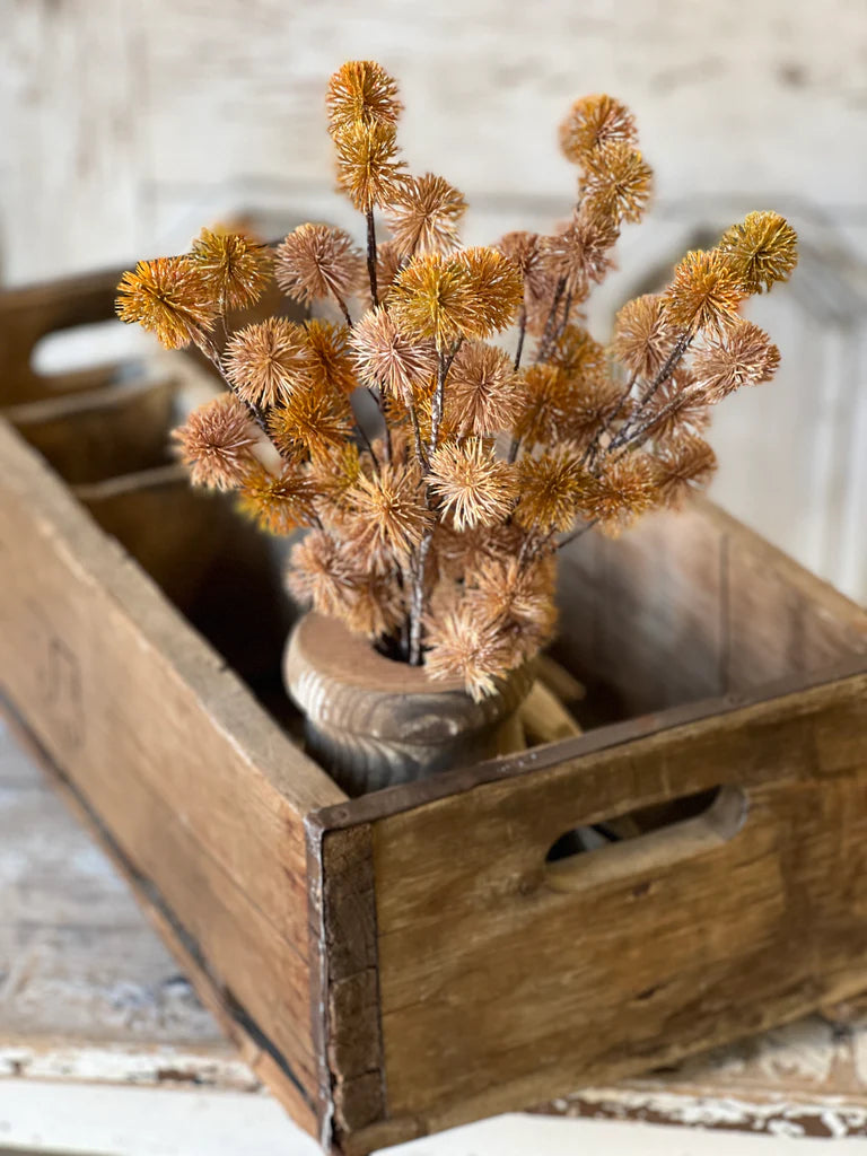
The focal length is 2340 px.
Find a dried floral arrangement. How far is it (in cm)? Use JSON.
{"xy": [450, 390], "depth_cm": 88.4}
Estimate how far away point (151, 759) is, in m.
1.10
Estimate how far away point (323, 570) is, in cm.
97.0
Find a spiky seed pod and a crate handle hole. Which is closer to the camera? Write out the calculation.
Spiky seed pod: at (167, 300), depth ~ 85.9 cm
Crate handle hole: at (654, 830), depth ~ 105.4 cm
Depths: 85.9 < 105.4
Closer: spiky seed pod
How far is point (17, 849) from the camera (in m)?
1.25
